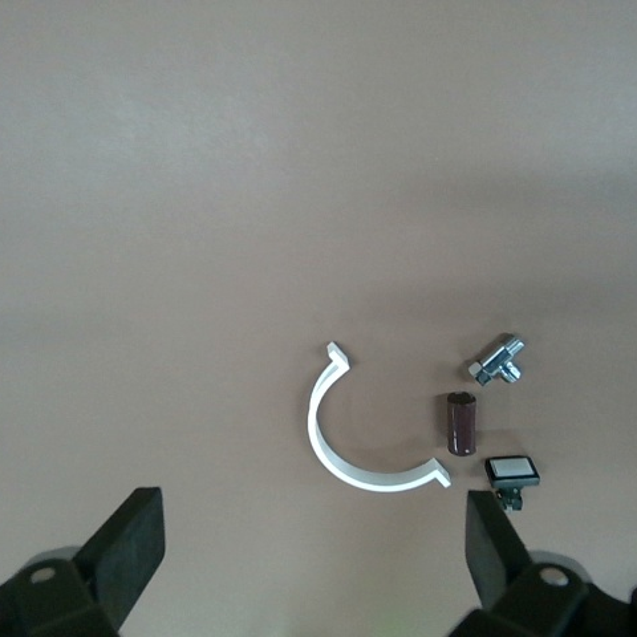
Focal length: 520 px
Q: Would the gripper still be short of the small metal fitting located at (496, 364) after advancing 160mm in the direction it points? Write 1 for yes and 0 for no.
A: 1
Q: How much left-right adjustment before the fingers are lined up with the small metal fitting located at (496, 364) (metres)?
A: right by 0.160m
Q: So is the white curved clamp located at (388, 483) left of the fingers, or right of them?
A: right
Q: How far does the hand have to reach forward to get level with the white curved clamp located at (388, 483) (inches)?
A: 15.0in
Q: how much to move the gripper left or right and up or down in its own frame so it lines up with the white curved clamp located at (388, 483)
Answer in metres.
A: right by 0.055m / down by 0.145m
